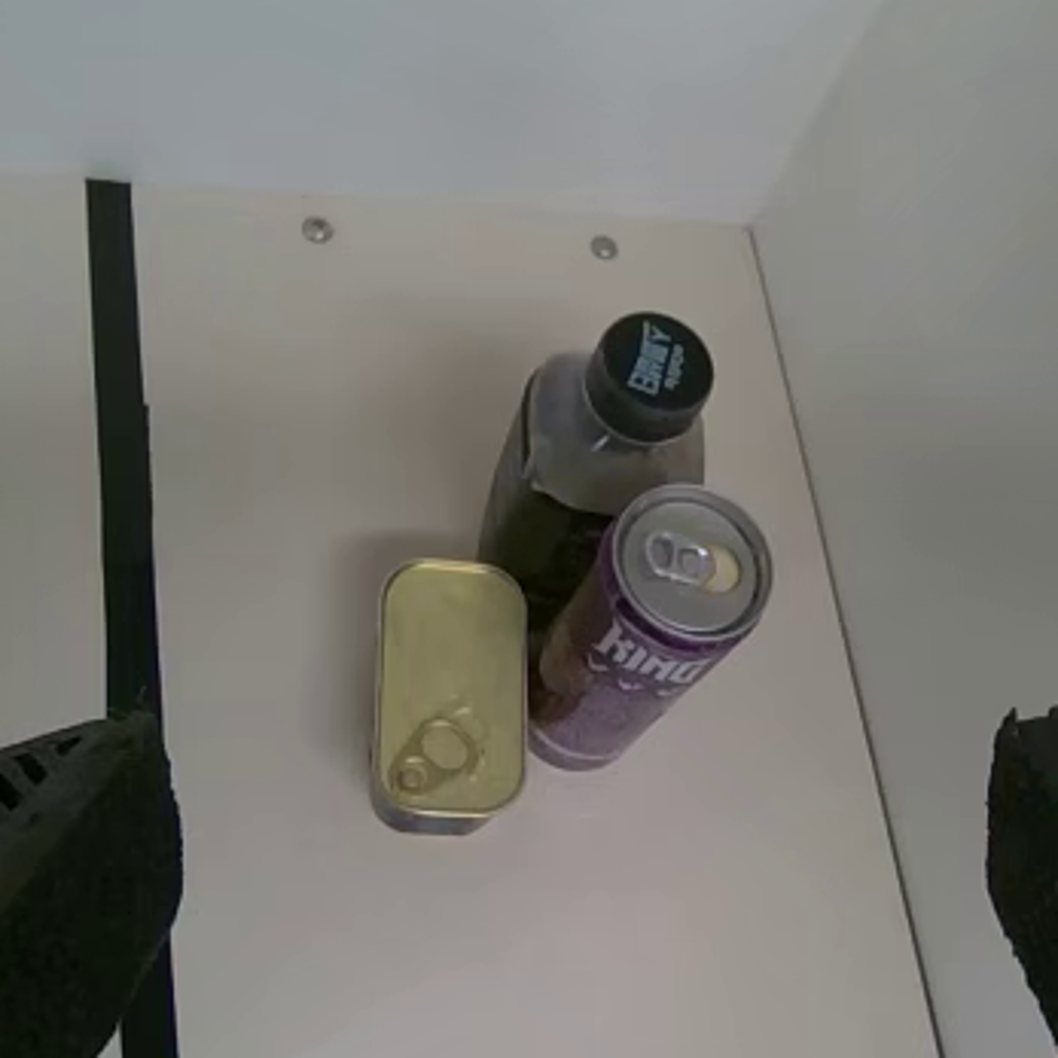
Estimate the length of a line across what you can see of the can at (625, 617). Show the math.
True size ≈ 5.0 cm
Edges: (587, 579), (693, 685)
Size in the image = √((693 - 587)² + (685 - 579)²) = 150 px
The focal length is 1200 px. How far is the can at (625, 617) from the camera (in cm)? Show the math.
Depth = focal length × true size / size in the image = 1200 × 5.0 / 150 = 40.0 cm
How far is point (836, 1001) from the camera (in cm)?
50.8
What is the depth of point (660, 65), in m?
0.532
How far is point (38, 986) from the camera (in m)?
0.083
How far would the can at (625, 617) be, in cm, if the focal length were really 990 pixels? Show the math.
Depth = focal length × true size / size in the image = 990 × 5.0 / 150 = 33.0 cm
